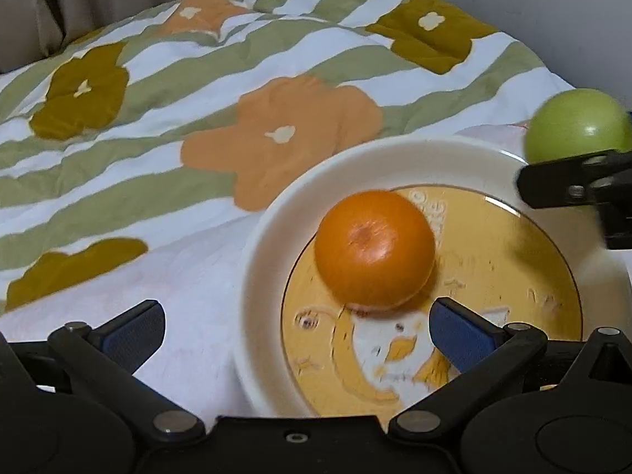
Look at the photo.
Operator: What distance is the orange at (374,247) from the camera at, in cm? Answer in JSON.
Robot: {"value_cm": 18}
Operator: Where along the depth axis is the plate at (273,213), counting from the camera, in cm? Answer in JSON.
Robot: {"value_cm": 22}
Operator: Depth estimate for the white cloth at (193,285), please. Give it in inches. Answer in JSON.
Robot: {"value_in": 9}
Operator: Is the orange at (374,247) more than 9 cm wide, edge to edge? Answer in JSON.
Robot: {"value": false}
